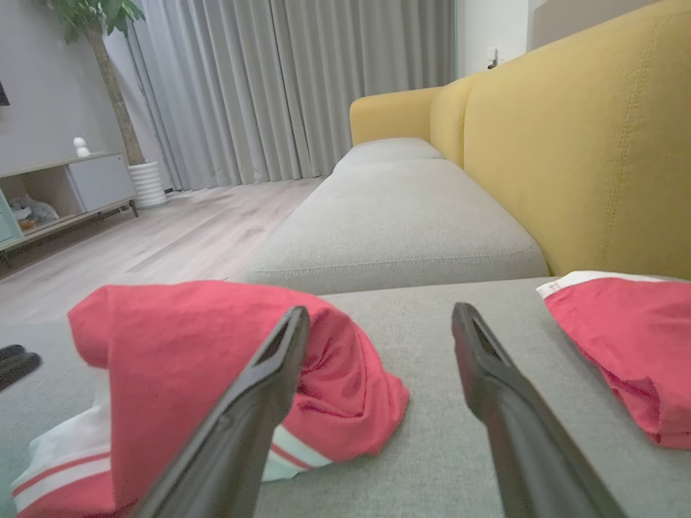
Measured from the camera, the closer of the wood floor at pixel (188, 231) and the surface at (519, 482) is the surface at (519, 482).
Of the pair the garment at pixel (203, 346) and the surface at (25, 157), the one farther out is the surface at (25, 157).
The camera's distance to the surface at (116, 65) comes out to 3.41 m.
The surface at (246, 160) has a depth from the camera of 3.81 m.
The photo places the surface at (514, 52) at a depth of 1.68 m.
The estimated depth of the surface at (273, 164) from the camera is 3.80 m.
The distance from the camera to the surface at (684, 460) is 0.17 m.
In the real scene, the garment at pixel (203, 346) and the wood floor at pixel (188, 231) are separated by 2.37 m, point to point.
